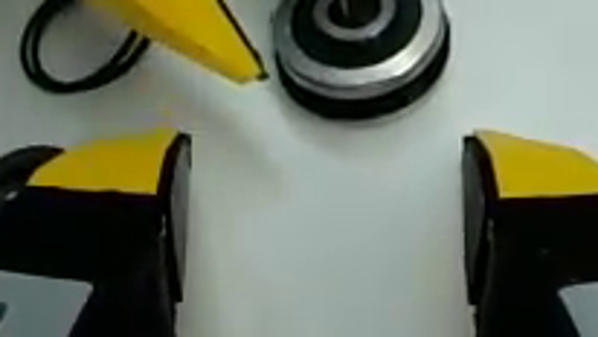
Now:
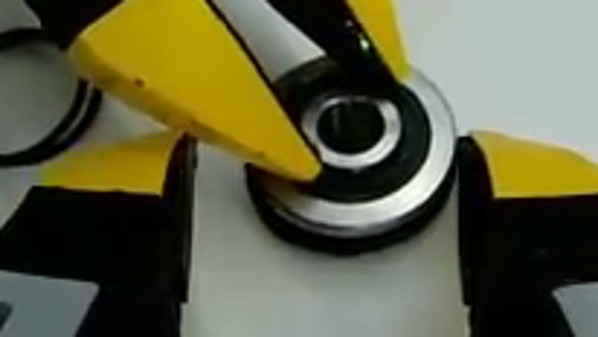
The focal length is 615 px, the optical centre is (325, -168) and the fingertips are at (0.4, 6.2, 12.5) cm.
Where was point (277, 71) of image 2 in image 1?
out of view
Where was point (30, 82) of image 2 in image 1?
[92, 20]
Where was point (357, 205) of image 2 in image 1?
[362, 69]
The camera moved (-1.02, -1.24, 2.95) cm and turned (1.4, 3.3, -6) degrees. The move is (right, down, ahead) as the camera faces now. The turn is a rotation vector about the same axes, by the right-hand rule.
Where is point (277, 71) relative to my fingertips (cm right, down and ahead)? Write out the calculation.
Match in image 1: out of view, so can't triangulate
Depth by eye ≈ 14.3 cm
Right of the camera ≈ -1.2 cm
Down from the camera ≈ 5.9 cm
Offset = (right, down, depth) - fingertips = (-1.2, 5.9, 14.3) - (0.4, 6.2, 12.5) = (-1.6, -0.3, 1.8) cm
Would closing now pinch that exact spot? no
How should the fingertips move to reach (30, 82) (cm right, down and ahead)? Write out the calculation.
Match in image 1: (92, 20)
Lens distortion: too large to triangulate
Depth by eye ≈ 13.8 cm
Right of the camera ≈ -7.7 cm
Down from the camera ≈ 6.5 cm
Offset = (right, down, depth) - fingertips = (-7.7, 6.5, 13.8) - (0.4, 6.2, 12.5) = (-8.1, 0.3, 1.3) cm
Would closing now pinch that exact spot? no
